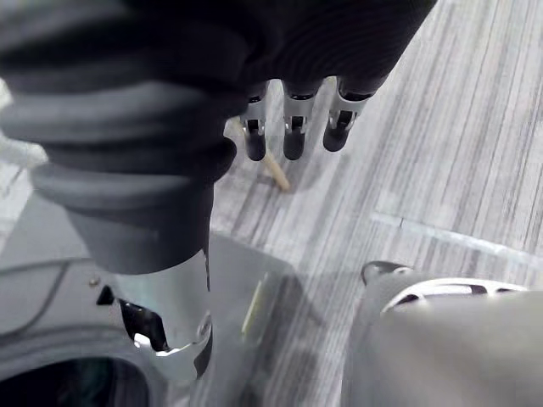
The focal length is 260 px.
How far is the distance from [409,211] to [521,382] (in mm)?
532

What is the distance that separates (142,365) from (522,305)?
0.321 metres

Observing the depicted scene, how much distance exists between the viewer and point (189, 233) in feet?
0.200

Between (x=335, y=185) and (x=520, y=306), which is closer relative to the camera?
(x=520, y=306)

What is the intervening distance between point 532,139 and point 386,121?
288 mm

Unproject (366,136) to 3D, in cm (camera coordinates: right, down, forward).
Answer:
(25.5, -19.5, 64.2)

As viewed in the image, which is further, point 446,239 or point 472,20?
point 472,20

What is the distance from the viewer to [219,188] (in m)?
0.744

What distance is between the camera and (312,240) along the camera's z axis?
2.005ft

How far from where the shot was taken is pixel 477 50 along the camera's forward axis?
61.1 cm

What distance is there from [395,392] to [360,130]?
647mm

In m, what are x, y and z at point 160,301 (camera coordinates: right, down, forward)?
(-0.026, 0.022, 0.064)

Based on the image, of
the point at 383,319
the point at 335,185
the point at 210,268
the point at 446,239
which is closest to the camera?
the point at 383,319

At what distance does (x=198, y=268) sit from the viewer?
0.068 m

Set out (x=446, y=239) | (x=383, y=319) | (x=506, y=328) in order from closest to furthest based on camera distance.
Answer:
1. (x=506, y=328)
2. (x=383, y=319)
3. (x=446, y=239)

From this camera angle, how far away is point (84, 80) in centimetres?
4.2

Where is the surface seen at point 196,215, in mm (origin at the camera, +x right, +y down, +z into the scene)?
(-16, 0, 61)

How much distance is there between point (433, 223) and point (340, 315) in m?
0.277

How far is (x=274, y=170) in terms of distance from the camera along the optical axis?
61.0cm

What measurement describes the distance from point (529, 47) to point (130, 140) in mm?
908

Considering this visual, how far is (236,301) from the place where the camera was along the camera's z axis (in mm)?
413

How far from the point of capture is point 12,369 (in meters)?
0.165

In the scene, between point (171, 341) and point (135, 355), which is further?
point (135, 355)
